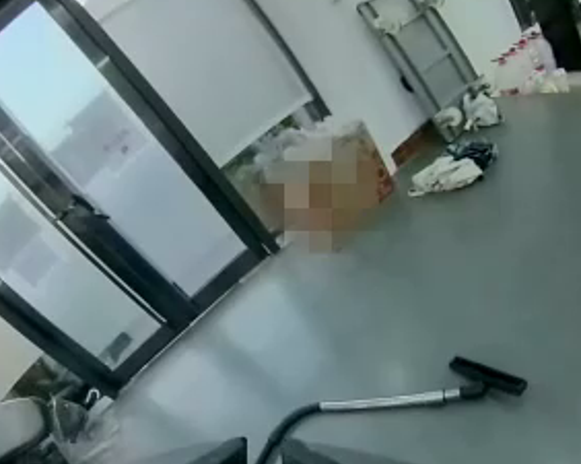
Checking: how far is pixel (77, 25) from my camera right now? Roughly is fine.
61 inches.
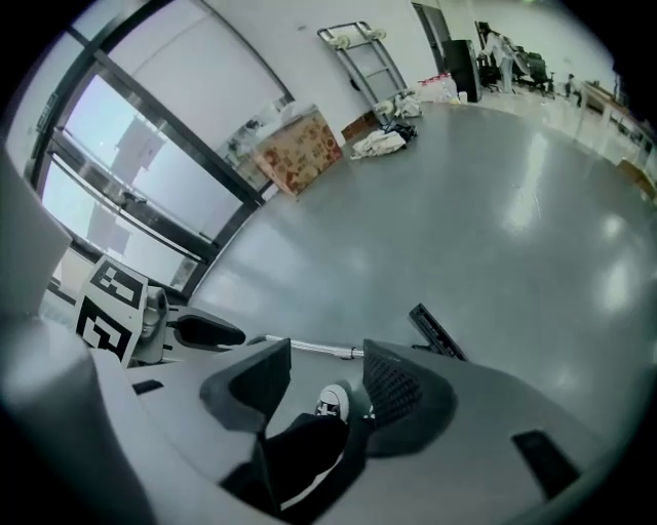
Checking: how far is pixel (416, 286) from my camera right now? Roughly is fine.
20 inches.
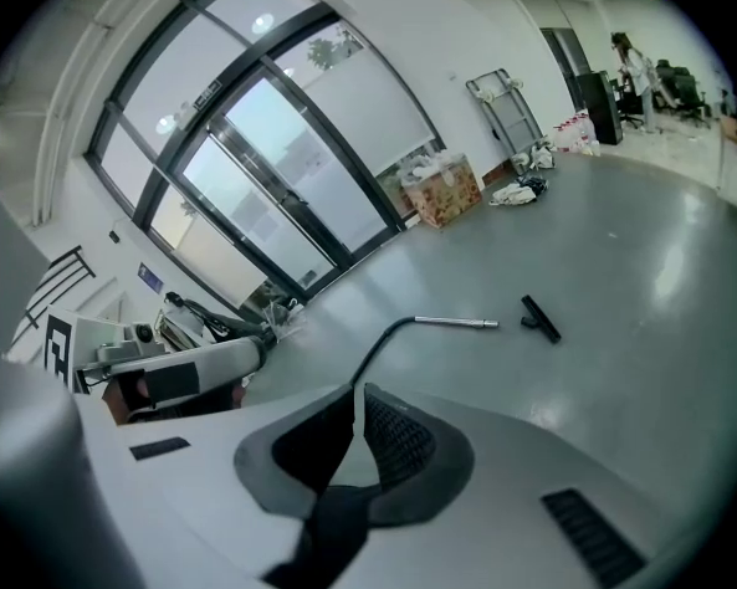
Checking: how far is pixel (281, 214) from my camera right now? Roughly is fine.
74 inches.
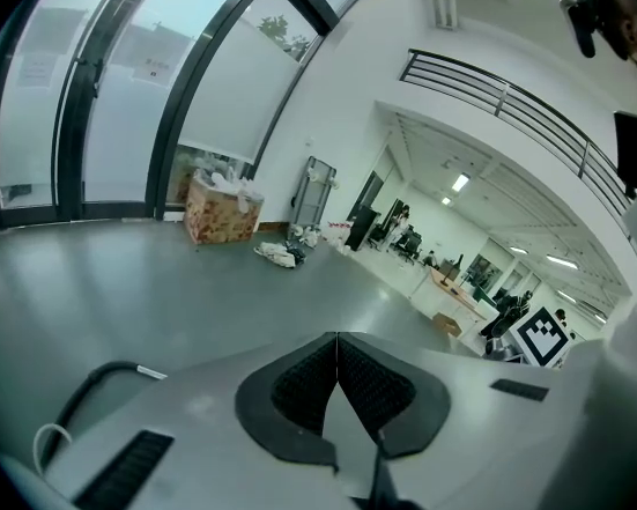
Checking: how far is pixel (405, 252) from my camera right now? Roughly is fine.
255 inches.
